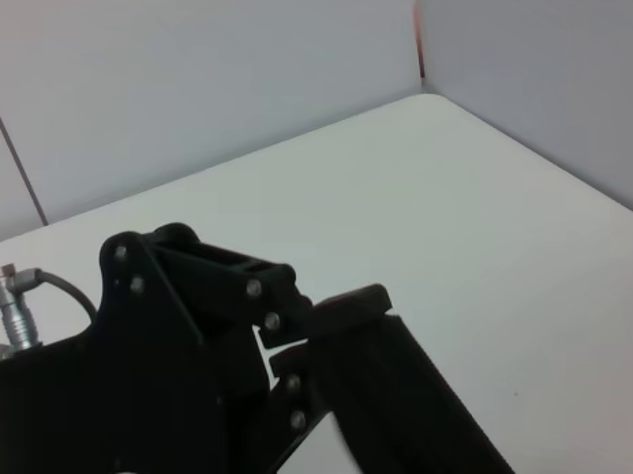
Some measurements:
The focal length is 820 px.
- Figure out whether the spot at pixel <330, 458> or the spot at pixel <277, 390> is nearer the camera.
- The spot at pixel <277, 390>
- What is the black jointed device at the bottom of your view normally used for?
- It is a gripper, normally used for grasping and holding objects.
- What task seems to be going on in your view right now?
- No clear task; the white surface looks empty
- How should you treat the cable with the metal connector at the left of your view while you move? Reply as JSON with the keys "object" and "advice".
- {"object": "cable with metal connector", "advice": "Avoid pulling, snagging or sharply bending it as you move."}
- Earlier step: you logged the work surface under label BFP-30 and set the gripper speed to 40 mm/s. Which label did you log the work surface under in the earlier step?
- You logged the work surface under label BFP-30.
- For this photo, is the spot at pixel <324, 11> or the wall seen at <550, 19> closer to the camera?
- The wall seen at <550, 19>
